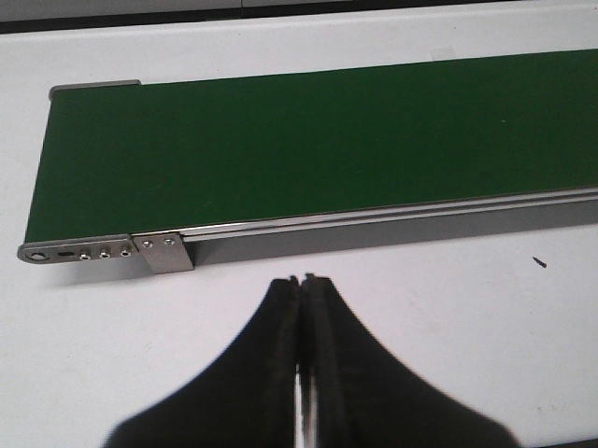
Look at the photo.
What's the camera's distance to the spot at (171,75)?
A: 279 mm
B: 515 mm
B

For the log: distance between the spot at (406,329) and the spot at (339,208)?
A: 117 mm
B: 71 mm
A

Estimate the camera's range to the spot at (555,90).
A: 256 mm
B: 672 mm
C: 415 mm
C

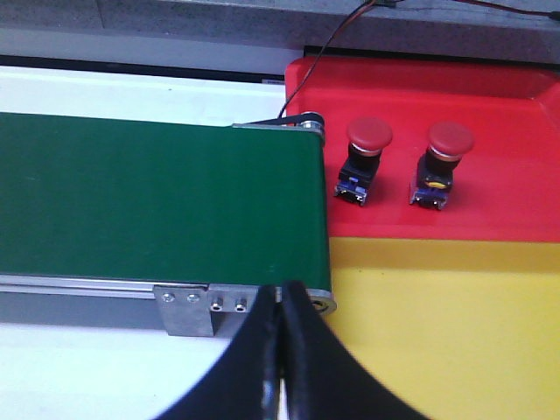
What's the camera's distance to the spot at (150,198)?
A: 36 mm
B: 73 mm
C: 308 mm
D: 150 mm
C

For the log: distance between the spot at (155,261) and the spot at (150,198)?
A: 85 mm
B: 53 mm
B

Estimate the camera's range to the spot at (329,95).
A: 137 mm
B: 509 mm
C: 264 mm
B

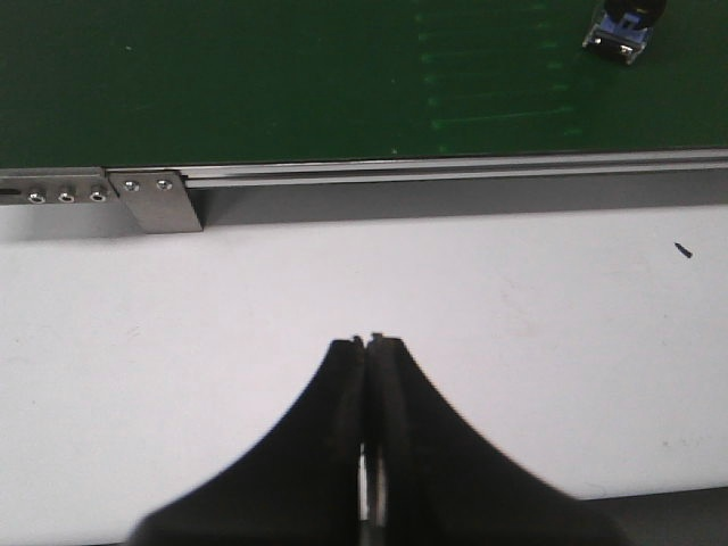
What's the camera's distance to the spot at (515,421)?
A: 567 mm
B: 311 mm
B

For the log: distance between the spot at (266,256) and the spot at (262,306)?
A: 149 mm
B: 32 mm
C: 15 mm
D: 69 mm
B

Estimate the camera's range to the spot at (266,256).
A: 339 mm
B: 1918 mm
C: 603 mm
D: 1076 mm
A

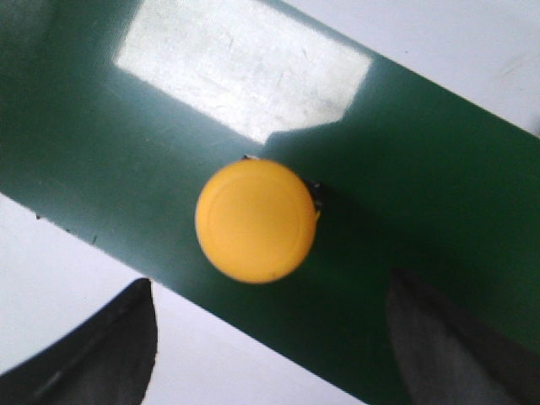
What's the camera's distance to the spot at (177,156)?
A: 120 mm
B: 203 mm
B

For the log: distance between the spot at (391,256) and the spot at (92,89)?
A: 79 mm
B: 727 mm
C: 165 mm
D: 346 mm
C

Estimate the camera's range to the spot at (436,73).
A: 31 mm
B: 126 mm
C: 252 mm
D: 63 mm
C

